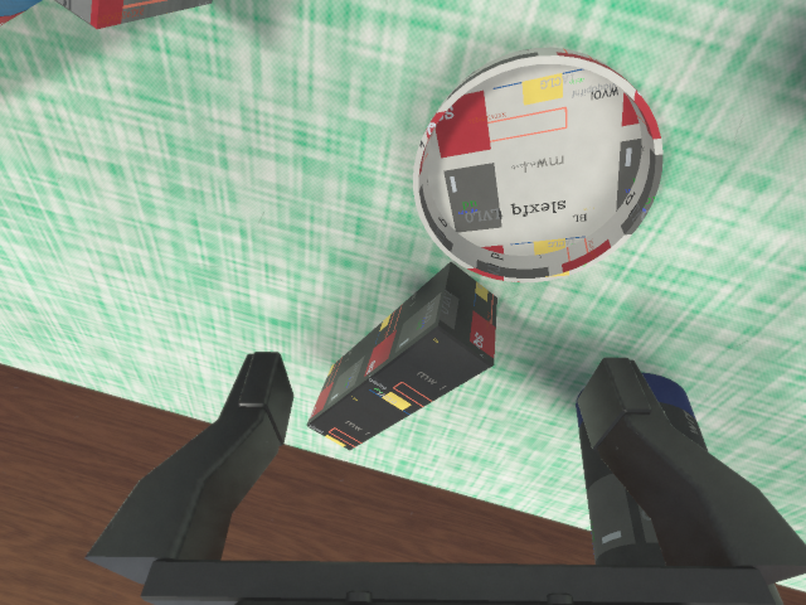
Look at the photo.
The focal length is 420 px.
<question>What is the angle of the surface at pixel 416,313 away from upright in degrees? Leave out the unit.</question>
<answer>0</answer>
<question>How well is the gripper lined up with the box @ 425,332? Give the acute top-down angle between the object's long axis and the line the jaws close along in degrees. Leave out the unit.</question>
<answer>54</answer>
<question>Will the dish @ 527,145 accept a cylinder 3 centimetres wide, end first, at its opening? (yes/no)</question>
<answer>yes</answer>
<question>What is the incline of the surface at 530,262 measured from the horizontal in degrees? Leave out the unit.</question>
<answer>86</answer>
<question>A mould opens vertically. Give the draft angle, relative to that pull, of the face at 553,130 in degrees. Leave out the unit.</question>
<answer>90</answer>
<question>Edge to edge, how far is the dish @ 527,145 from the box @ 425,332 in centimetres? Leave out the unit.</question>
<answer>1</answer>
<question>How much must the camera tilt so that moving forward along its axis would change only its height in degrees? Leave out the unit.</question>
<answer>43</answer>
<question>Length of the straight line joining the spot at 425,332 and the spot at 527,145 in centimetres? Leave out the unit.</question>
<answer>7</answer>
